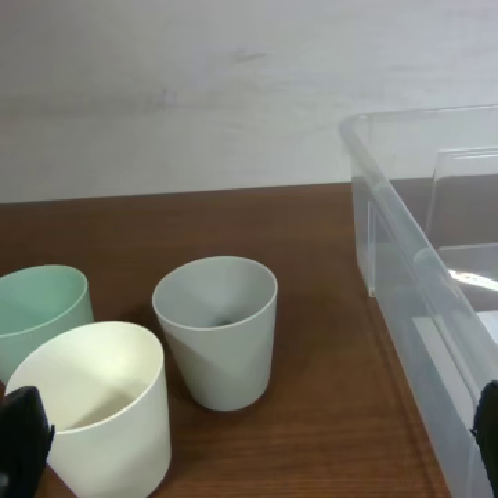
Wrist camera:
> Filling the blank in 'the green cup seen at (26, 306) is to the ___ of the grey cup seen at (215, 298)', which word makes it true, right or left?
left
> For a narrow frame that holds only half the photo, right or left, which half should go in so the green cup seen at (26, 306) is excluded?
right
